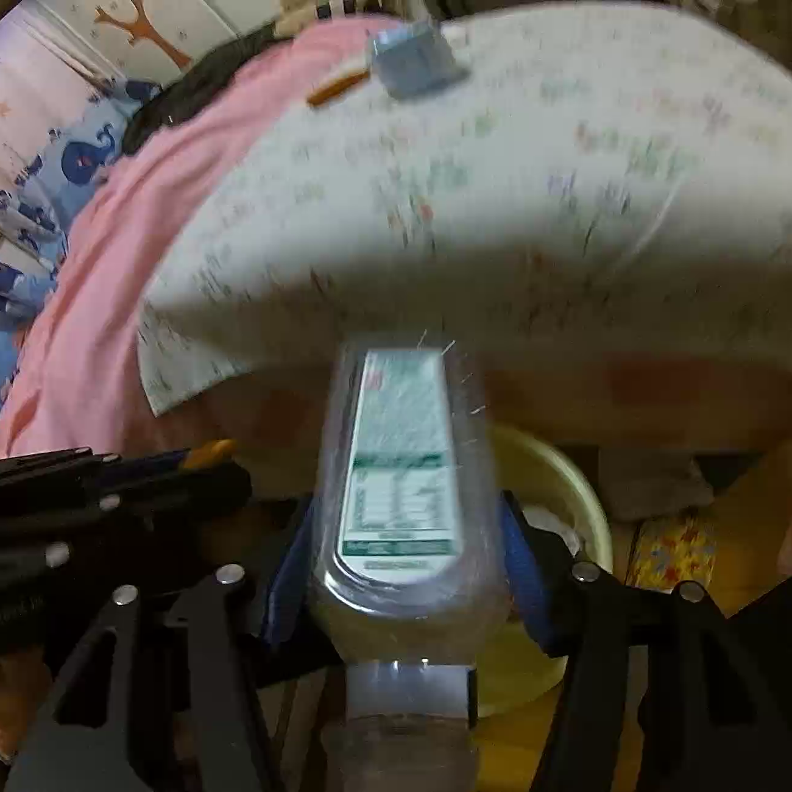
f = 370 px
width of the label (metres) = 0.030
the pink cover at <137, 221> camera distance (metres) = 0.245
